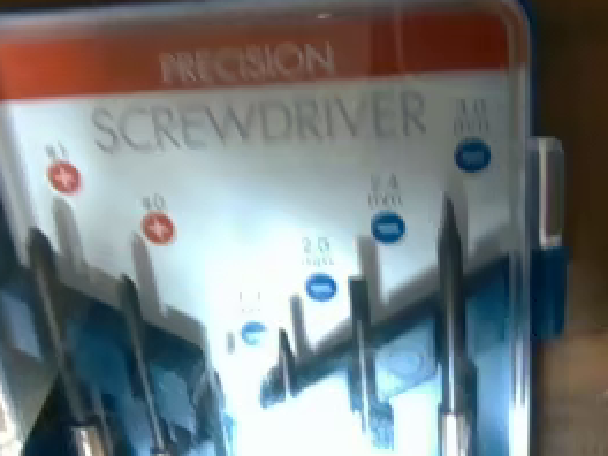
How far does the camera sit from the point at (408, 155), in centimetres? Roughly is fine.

From where the picture was taken, the point at (408, 155) is about 9 cm away.

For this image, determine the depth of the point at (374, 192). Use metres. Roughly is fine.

The point at (374, 192) sits 0.09 m from the camera.

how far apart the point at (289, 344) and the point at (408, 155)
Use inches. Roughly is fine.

From the point at (289, 344) to the point at (408, 155) it is 1 in.

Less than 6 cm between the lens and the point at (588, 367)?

No.

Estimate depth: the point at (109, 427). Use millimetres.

Seen from the camera, the point at (109, 427) lies at a depth of 109 mm.

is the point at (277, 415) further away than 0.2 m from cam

No.

